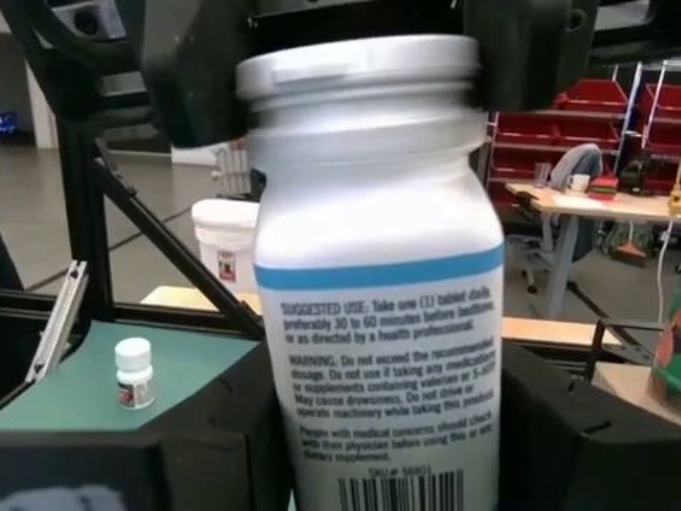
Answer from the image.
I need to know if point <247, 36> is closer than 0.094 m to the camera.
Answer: yep
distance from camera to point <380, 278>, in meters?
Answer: Roughly 0.063 m.
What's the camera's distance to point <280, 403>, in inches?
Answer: Somewhere near 2.8 in.
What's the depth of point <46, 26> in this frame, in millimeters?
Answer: Somewhere near 121 mm.
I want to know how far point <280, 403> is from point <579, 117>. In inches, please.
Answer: roughly 171.1 in
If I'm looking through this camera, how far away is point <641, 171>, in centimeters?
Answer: Its depth is about 279.5 cm.
